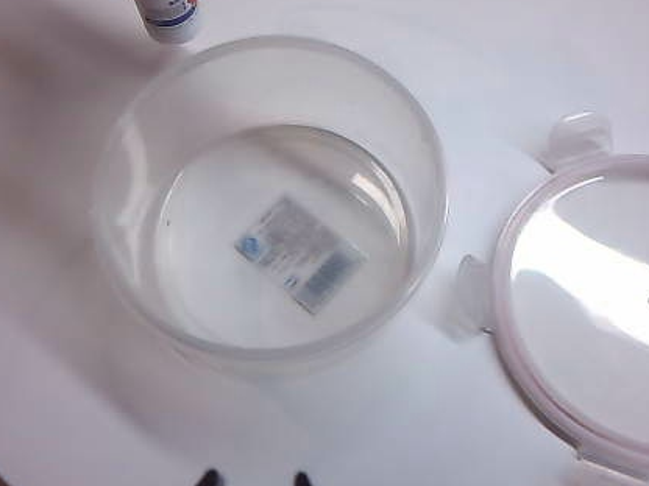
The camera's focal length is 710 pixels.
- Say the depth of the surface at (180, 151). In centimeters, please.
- 38.6 cm
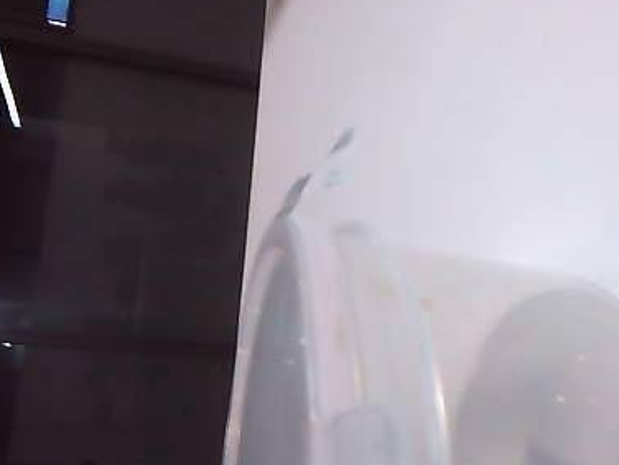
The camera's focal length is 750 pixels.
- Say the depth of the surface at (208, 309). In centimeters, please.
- 267.3 cm
